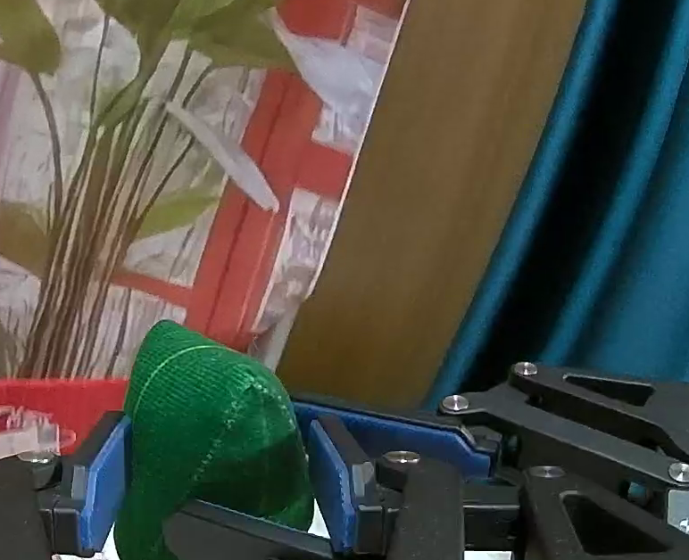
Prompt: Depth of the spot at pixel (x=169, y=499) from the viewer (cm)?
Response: 14.1 cm

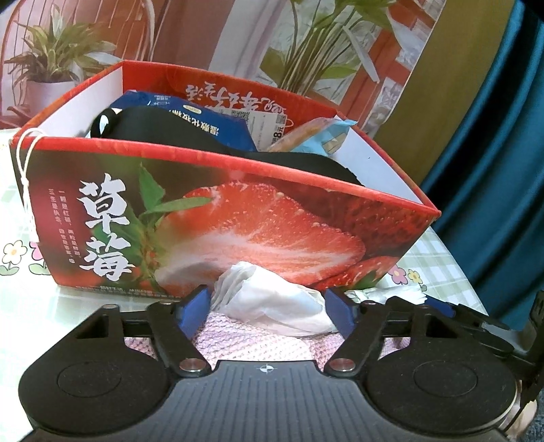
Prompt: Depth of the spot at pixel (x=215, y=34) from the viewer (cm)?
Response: 34.1 cm

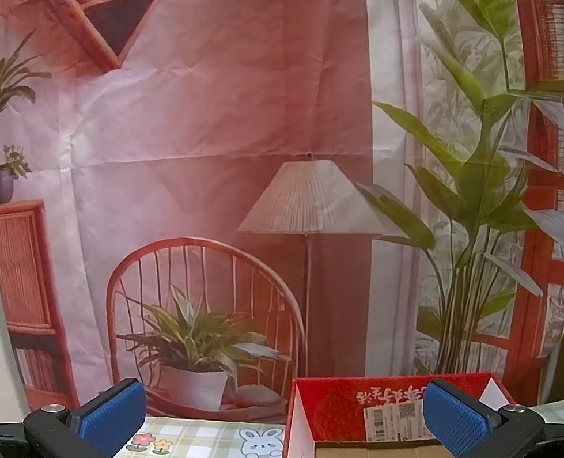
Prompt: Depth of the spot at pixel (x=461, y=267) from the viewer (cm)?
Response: 69.9 cm

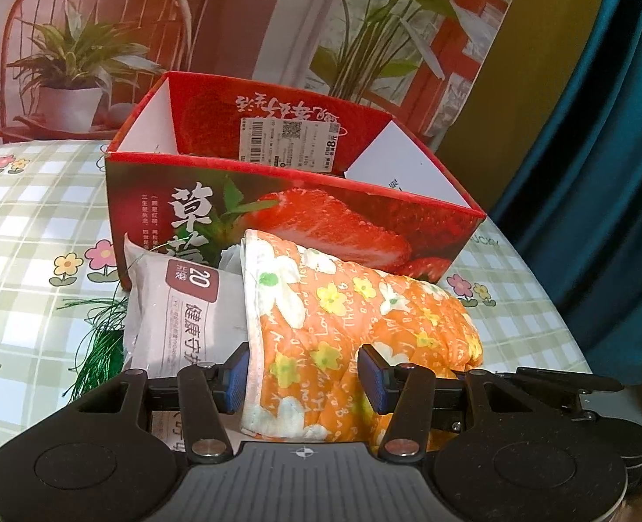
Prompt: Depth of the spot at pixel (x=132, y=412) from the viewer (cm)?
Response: 6.5 cm

